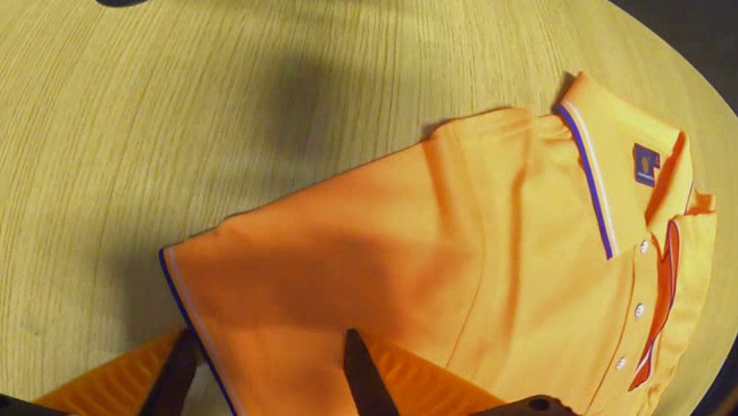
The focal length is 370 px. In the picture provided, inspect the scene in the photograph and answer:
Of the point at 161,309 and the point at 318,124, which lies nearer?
the point at 161,309

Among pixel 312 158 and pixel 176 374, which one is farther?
pixel 312 158

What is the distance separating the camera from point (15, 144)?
0.115m

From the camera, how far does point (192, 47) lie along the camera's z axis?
146mm

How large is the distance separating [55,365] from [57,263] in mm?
61

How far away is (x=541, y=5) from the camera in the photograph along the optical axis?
0.696ft

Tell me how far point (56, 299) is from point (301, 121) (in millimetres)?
151

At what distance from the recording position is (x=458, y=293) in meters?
0.165

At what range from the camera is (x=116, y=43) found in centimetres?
13.5

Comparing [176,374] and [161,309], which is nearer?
[176,374]

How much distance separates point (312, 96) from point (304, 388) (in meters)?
0.152

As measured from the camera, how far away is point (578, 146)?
19.4 centimetres

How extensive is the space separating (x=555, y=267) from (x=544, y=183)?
5.1 centimetres

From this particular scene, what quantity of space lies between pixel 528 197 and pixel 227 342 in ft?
0.541

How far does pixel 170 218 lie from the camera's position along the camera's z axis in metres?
0.136

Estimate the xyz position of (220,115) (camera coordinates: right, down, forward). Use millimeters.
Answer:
(-65, -47, 147)

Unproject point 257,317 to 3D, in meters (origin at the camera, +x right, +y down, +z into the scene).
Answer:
(-0.045, 0.054, 0.143)

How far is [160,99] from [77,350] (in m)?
0.144

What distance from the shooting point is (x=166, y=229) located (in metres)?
0.136

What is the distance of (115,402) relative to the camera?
73 mm

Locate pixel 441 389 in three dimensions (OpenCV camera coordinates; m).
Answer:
(0.028, 0.066, 0.105)
